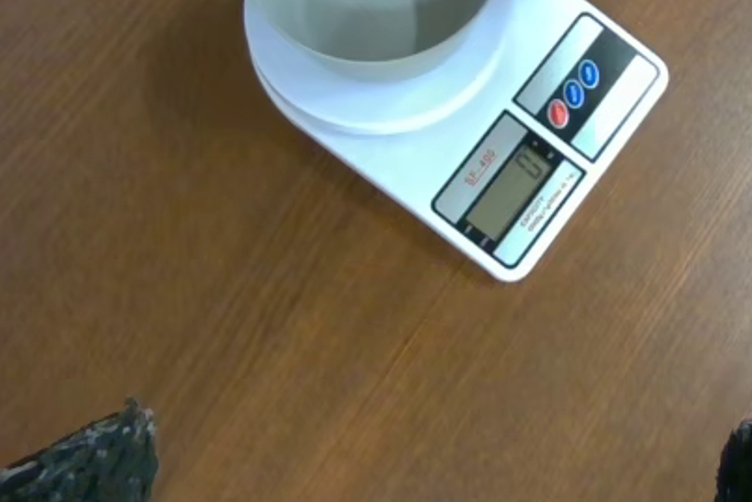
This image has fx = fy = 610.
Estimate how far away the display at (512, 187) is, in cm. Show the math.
Real size: about 5.1 cm
Edge pixels: (480, 230), (538, 155)
Size in pixels = sqrt((538 - 480)^2 + (230 - 155)^2) = 95 px
Distance from the camera = focal length * real size / size in pixels = 610 * 5.1 / 95 = 32.7 cm
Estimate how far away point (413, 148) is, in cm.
32.1
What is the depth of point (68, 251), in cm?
34.0
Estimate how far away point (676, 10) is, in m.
0.359
